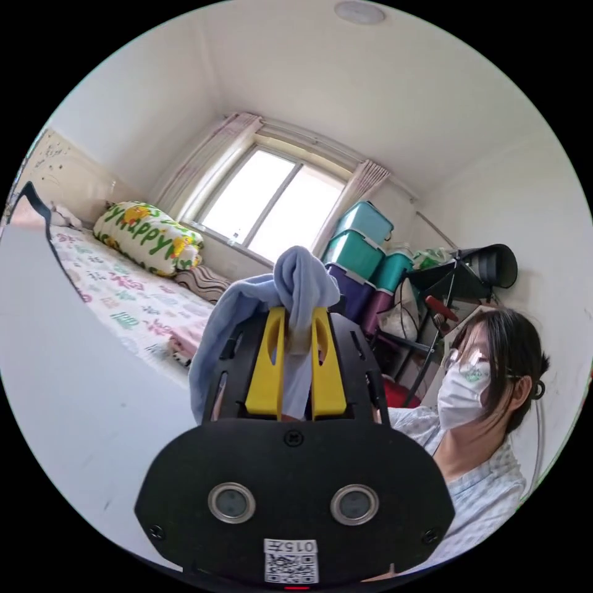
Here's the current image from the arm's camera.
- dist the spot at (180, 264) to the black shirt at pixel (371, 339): black shirt not visible
